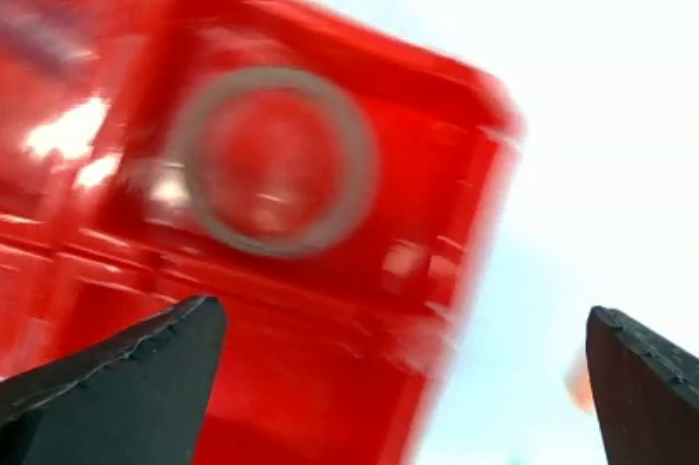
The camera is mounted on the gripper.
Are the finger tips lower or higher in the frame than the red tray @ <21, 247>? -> lower
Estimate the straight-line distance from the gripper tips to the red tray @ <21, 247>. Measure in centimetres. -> 18 centimetres
